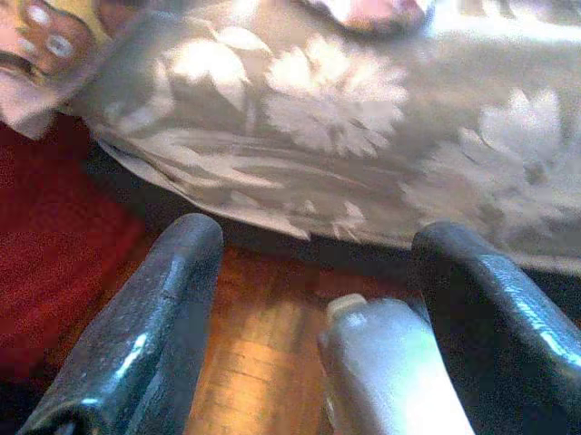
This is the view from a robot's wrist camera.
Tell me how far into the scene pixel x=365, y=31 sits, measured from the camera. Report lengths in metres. 0.234 m or so.
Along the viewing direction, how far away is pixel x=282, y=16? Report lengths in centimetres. I'd say 25.3 cm.
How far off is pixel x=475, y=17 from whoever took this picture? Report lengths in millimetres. It's about 224 mm away.
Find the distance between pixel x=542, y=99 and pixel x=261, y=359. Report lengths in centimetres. About 49.2 cm apart.
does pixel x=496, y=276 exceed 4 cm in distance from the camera yep
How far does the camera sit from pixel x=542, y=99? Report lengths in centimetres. The camera is 22.3 cm from pixel x=542, y=99.
